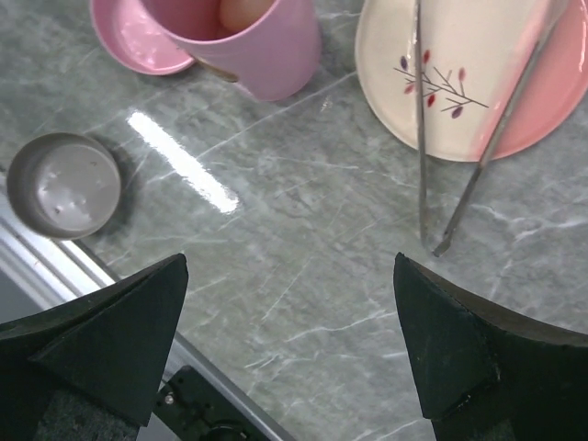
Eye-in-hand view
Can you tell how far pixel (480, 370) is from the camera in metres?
0.076 m

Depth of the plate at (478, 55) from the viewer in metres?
0.328 m

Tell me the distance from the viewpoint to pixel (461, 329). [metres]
0.085 m

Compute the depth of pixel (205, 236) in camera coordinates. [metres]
0.387 m

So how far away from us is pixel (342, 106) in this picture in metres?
0.355 m

